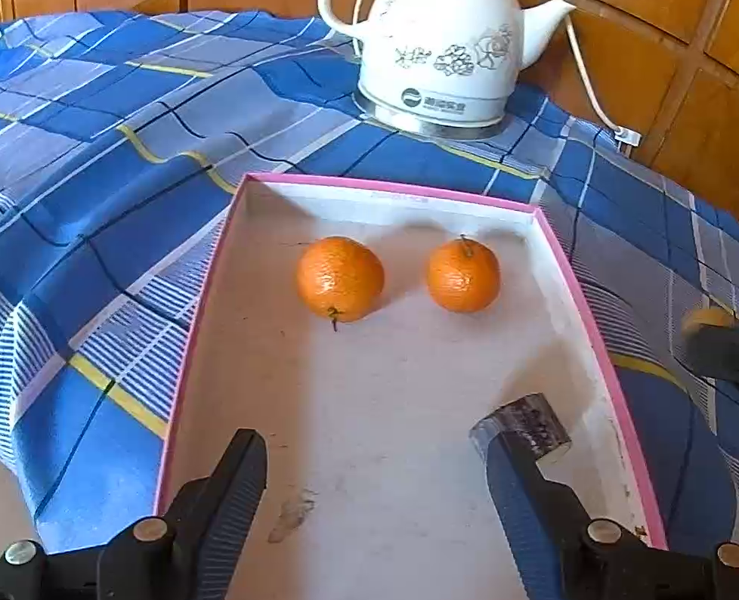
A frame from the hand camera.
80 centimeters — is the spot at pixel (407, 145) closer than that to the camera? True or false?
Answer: true
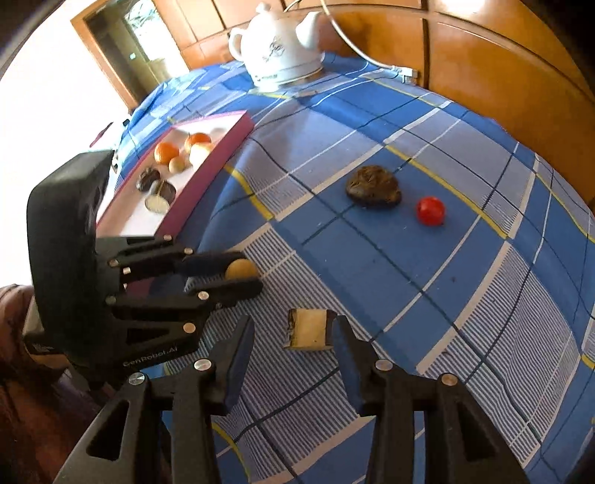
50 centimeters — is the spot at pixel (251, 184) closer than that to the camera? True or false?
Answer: true
